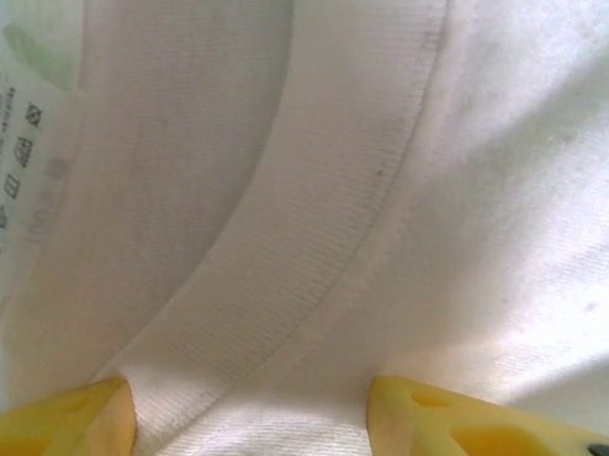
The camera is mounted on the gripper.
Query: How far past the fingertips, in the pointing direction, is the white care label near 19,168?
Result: 0.3 inches.
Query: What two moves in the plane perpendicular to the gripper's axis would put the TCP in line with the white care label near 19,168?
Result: 1.6 inches to the left, 1.8 inches up.
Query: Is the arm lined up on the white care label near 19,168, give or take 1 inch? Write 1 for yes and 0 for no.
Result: 0
